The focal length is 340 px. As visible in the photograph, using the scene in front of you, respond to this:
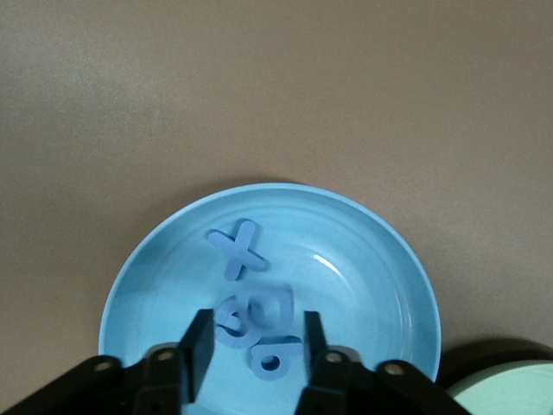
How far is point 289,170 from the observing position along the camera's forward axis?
8.15 inches

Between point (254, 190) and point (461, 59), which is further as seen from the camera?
point (461, 59)

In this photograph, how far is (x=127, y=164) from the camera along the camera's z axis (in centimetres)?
20.0

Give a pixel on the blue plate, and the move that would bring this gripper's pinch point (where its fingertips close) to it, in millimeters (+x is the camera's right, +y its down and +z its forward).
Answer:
[371, 277], offset (68, -21, 44)

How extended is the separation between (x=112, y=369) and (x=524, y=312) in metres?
0.253

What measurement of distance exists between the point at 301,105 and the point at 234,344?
15.2cm

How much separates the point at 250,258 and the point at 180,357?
0.299 ft

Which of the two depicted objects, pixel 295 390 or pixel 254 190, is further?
pixel 295 390

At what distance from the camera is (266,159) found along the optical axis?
0.674ft

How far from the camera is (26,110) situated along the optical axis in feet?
0.634

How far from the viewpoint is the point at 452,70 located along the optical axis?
20.7 centimetres

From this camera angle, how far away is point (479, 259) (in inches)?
8.72

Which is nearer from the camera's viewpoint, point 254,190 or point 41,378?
point 254,190

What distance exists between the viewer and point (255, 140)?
8.02 inches

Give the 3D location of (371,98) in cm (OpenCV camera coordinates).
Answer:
(5.7, -6.9, 20.5)

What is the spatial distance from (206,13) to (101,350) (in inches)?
7.91

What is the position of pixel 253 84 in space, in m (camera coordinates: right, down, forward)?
(-0.015, -0.076, 0.200)

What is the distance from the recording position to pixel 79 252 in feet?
0.669
